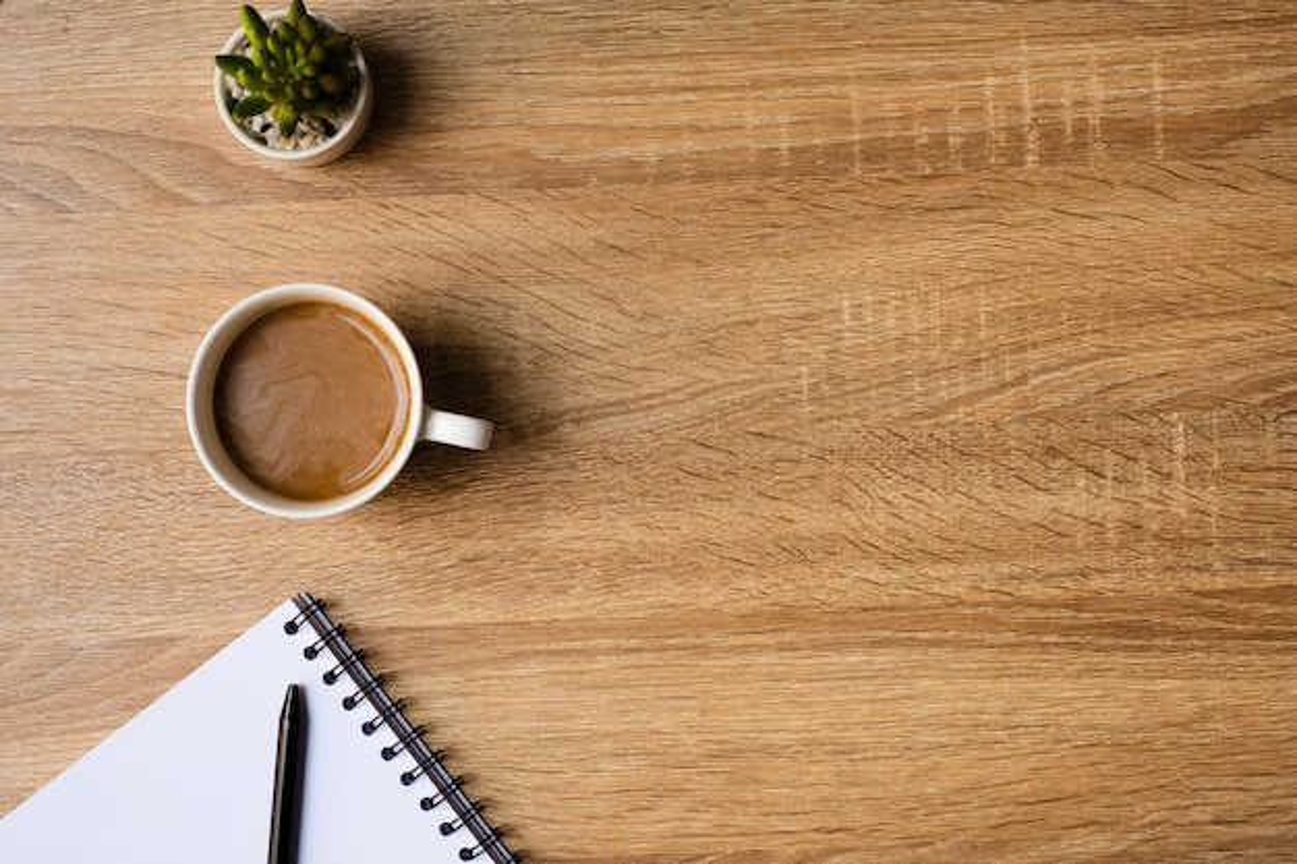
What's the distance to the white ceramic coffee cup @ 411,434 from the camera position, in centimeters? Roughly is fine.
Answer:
73 centimeters.
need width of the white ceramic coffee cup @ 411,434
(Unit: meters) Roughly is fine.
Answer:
0.09 meters.
